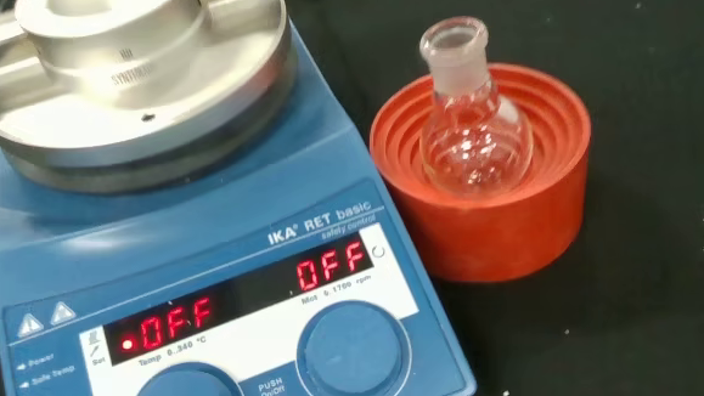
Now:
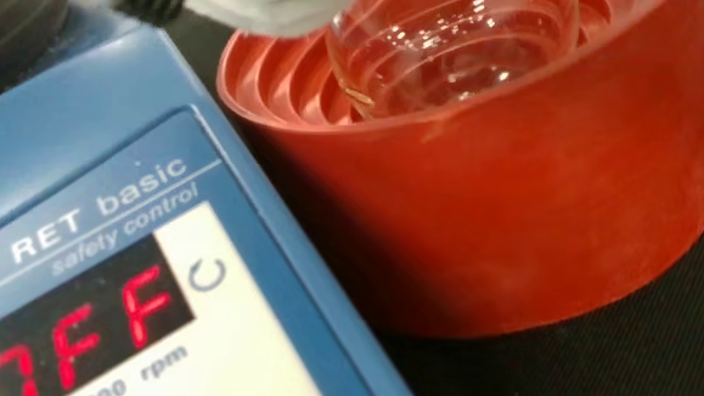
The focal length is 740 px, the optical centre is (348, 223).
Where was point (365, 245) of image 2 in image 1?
[420, 237]
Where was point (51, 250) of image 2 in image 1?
[320, 228]
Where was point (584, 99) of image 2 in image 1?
[518, 211]
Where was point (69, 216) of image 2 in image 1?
[326, 216]
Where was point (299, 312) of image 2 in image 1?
[409, 272]
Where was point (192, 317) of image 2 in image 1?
[373, 266]
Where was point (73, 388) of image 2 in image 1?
[332, 280]
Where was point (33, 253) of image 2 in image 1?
[313, 228]
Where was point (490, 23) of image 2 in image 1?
[493, 152]
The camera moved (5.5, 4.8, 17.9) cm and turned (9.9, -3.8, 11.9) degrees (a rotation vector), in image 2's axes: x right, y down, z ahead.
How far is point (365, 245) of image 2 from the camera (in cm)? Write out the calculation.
Same point in image 1: (420, 237)
Lens distortion: small
With the camera's turn undone = (420, 237) rotated by (-9.9, 3.8, -11.9) degrees = (486, 346)
Disparity in x = 486 - 365 = 121 px
Pixels from centre = 486 - 348 = 138 px
Depth = (focal length * move right - pixels from centre * move ahead) / disparity = (740 * 5.5 - 138 * 17.9) / 121 = (4070 - 2470.2) / 121 = 1599.8 / 121 = 13.2 cm
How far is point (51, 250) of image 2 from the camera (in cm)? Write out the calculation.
Same point in image 1: (320, 228)
Lens distortion: small
With the camera's turn undone = (320, 228) rotated by (-9.9, 3.8, -11.9) degrees = (384, 357)
Disparity in x = 384 - 51 = 333 px
Pixels from centre = 384 - 348 = 36 px
Depth = (focal length * move right - pixels from centre * move ahead) / disparity = (740 * 5.5 - 36 * 17.9) / 333 = (4070 - 644.4) / 333 = 3425.6 / 333 = 10.3 cm
